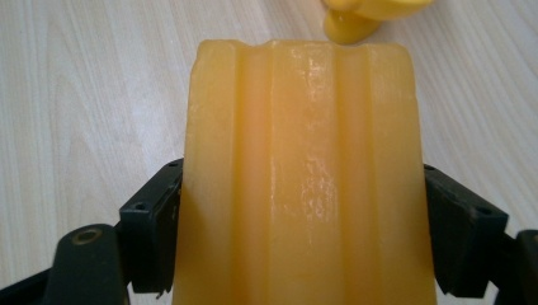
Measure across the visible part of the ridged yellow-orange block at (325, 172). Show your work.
Real size ~ 6.6 cm
Endpoints: (184, 172), (421, 172)
Size in the image = 421 - 184 = 237 px
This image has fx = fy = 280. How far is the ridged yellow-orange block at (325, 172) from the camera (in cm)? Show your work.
Depth = focal length * real size / size in the image = 280 * 6.6 / 237 = 7.8 cm
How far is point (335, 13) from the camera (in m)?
0.165
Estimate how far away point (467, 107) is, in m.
0.171
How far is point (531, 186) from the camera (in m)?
0.161
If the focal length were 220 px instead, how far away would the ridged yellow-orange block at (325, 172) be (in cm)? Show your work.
Depth = focal length * real size / size in the image = 220 * 6.6 / 237 = 6.1 cm
